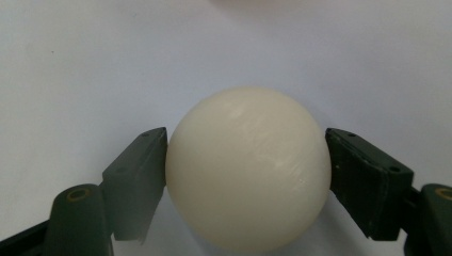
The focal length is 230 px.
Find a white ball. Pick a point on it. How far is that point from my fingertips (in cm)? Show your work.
Where the fingertips would meet: at (243, 141), depth ≈ 11.2 cm
White ball: at (248, 165), depth ≈ 7.3 cm
Ahead = object depth - fingertip depth = 7.3 - 11.2 = -3.9 cm
Right of the fingertips ≈ -0.1 cm
Down from the fingertips ≈ 0.5 cm
Distance = √(ahead² + right² + down²) = √((-3.9)² + (-0.1)² + 0.5²) = 3.9 cm
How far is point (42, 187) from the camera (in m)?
0.13
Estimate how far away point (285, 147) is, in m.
0.07
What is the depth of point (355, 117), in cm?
12.5
